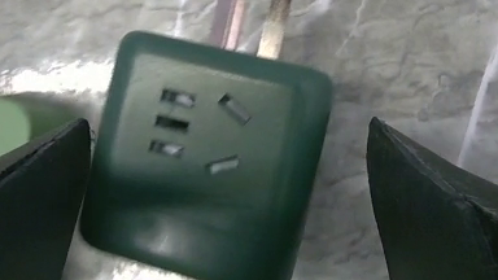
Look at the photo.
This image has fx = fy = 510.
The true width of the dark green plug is 5.4 centimeters.
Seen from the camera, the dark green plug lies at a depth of 12.2 centimeters.
